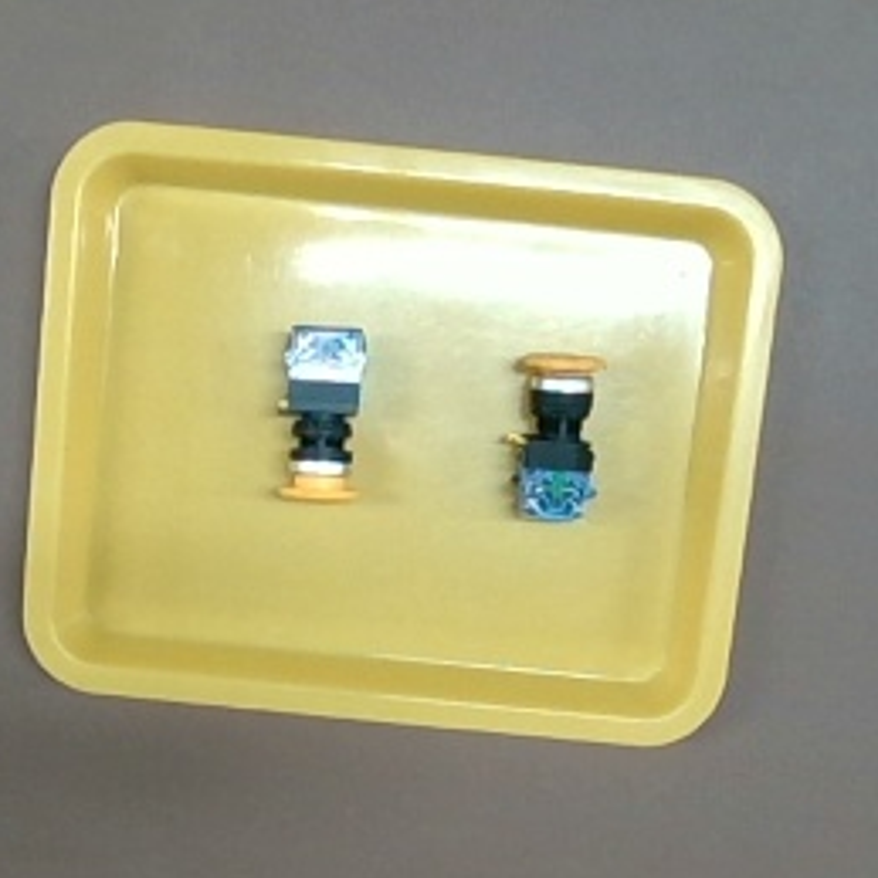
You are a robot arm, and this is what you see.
### Can the hand, opened 20 cm, get around the yellow tray? Reply YES or NO.
NO

